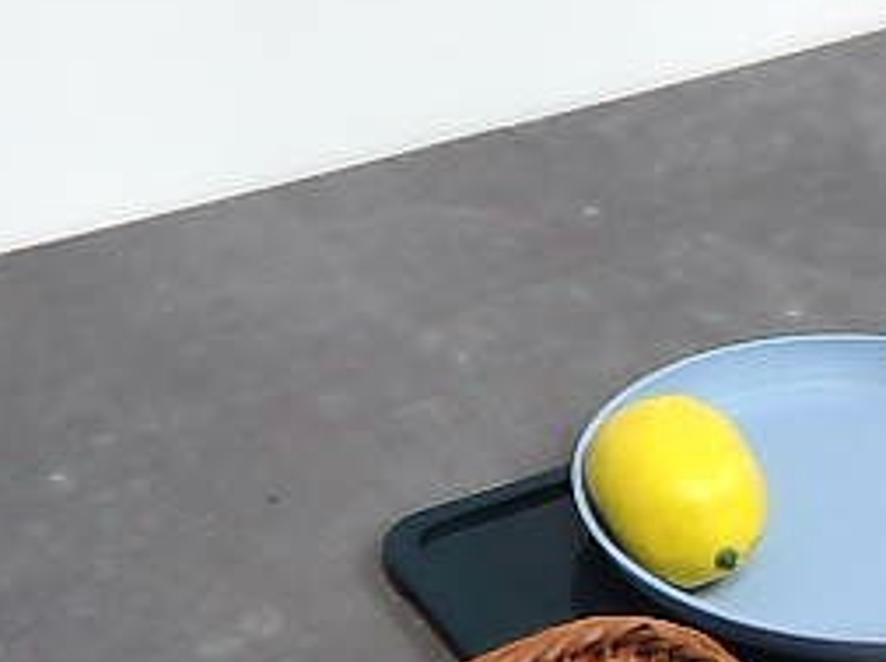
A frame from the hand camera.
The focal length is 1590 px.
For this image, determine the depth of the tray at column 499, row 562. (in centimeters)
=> about 57.2 cm
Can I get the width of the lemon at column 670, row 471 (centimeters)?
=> about 5.4 cm
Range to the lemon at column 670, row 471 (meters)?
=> about 0.534 m
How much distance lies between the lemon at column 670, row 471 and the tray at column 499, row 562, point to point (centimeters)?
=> about 7.6 cm
